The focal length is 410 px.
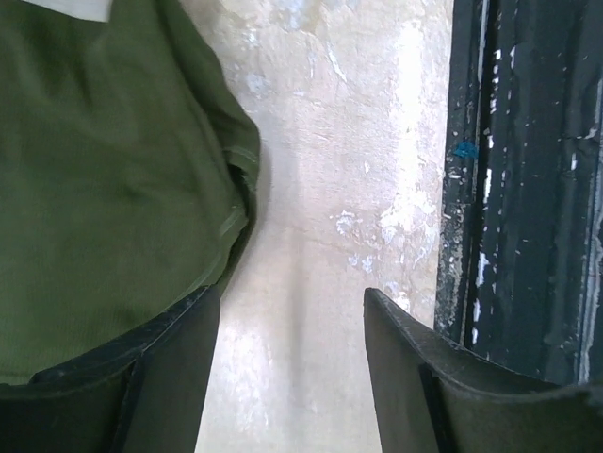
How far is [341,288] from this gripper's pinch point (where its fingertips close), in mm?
77

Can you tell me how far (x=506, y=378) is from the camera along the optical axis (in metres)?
0.070

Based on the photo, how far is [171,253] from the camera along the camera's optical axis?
21.0cm

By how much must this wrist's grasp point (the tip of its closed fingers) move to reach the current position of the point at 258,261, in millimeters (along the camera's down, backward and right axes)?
(-6, -70, -19)

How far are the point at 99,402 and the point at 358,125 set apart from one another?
7.28 inches

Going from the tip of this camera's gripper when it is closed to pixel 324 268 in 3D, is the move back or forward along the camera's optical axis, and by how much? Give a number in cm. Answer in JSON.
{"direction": "forward", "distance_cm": 7.2}

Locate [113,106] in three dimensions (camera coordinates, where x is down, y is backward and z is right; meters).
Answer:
(-0.058, -0.197, -0.090)

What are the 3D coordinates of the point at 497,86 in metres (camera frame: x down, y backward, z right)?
(-0.076, -0.216, 0.106)

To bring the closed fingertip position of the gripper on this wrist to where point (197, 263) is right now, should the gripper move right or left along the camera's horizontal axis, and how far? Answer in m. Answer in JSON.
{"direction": "left", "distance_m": 0.050}

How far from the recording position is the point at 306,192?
218 mm

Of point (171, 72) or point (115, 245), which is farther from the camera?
point (115, 245)

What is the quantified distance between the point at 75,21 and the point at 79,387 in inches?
7.80

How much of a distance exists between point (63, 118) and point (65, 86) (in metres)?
0.015

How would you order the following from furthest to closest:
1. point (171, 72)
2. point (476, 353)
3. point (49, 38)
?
point (476, 353), point (49, 38), point (171, 72)

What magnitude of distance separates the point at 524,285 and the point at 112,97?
23.4cm

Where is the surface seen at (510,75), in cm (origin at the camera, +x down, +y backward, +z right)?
(-8.2, -21.6, 11.3)

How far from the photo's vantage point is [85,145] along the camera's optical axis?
0.206m

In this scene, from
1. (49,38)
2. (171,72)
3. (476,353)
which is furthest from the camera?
(476,353)

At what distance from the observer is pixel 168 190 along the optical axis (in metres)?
0.208

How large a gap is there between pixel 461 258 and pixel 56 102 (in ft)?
0.735

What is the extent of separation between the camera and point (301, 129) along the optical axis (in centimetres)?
21.6

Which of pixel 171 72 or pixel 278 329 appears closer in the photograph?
pixel 171 72

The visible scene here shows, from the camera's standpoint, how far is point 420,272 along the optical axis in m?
0.222

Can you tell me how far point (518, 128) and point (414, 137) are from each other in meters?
0.057

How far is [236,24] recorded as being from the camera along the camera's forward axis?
0.213m

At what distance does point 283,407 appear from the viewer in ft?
0.727

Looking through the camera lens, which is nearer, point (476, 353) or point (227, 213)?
point (227, 213)
